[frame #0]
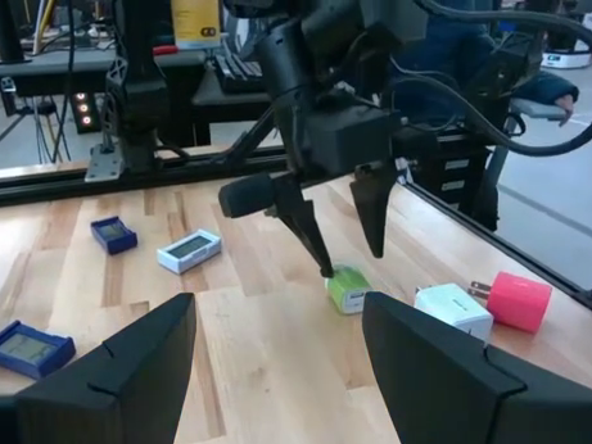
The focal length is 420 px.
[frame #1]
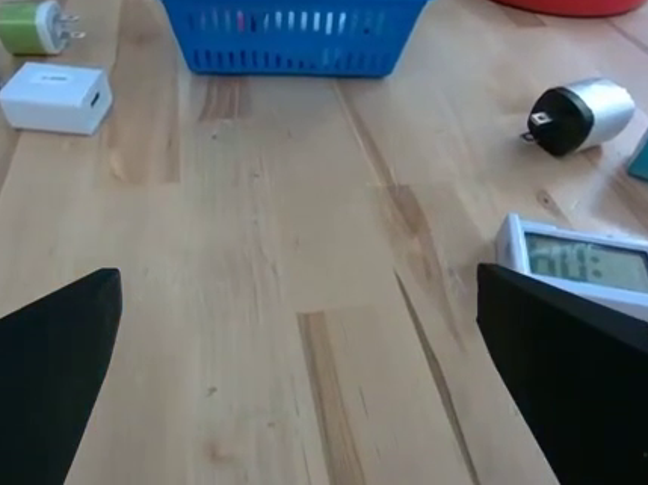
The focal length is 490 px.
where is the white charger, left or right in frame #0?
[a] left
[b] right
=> b
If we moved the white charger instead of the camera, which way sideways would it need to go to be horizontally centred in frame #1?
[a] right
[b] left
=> a
